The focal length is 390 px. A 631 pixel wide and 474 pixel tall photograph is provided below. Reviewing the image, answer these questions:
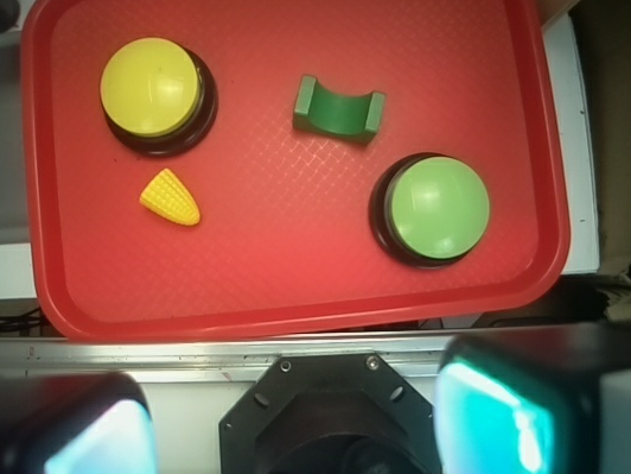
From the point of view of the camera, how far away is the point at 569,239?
0.292 meters

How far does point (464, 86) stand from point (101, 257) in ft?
0.992

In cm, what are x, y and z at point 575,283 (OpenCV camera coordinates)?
(21.0, 3.7, 31.2)

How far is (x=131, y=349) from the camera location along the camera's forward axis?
0.886ft

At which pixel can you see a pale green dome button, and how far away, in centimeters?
(440, 208), 25.4 centimeters

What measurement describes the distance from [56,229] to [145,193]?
0.081m

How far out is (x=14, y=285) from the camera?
28.2 centimetres

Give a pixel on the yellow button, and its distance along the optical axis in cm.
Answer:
(152, 81), 25.5 cm

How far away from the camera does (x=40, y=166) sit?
0.893ft

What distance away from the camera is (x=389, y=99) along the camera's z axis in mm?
298

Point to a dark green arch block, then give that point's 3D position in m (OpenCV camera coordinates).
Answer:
[338, 108], at (0.016, -0.089, 0.275)

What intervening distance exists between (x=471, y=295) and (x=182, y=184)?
0.223 metres

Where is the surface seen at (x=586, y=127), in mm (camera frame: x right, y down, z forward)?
(223, -90, 319)

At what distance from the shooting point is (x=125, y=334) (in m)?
0.267

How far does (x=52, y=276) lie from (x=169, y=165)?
11.7cm

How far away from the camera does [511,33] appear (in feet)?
1.009

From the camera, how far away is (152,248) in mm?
281

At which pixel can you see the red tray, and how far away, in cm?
(281,288), 28.4 cm

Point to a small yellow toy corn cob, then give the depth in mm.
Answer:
(170,197), 267 mm
